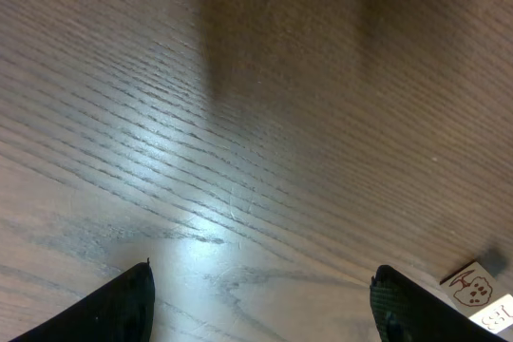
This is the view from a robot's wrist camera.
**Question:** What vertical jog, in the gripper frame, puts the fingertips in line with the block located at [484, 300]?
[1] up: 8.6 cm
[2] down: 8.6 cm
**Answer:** [2] down: 8.6 cm

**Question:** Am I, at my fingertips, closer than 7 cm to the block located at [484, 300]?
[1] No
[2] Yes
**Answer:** [1] No

